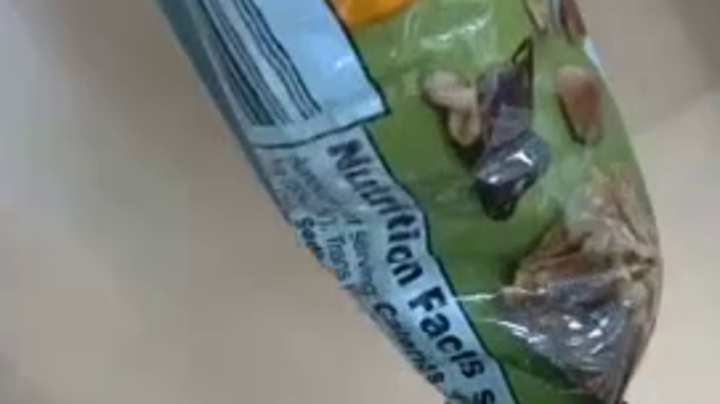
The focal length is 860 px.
deeper of the granola bar at (407, 115) and the point at (644, 59): The point at (644, 59)
the point at (147, 245) depth estimate: 138 mm
the point at (625, 83) z distance from camera: 121 mm
the point at (309, 198) distance from lens: 80 mm
distance camera to the point at (81, 97): 129 mm
estimated depth of the point at (168, 102): 128 mm
the point at (288, 314) distance to camera: 142 mm
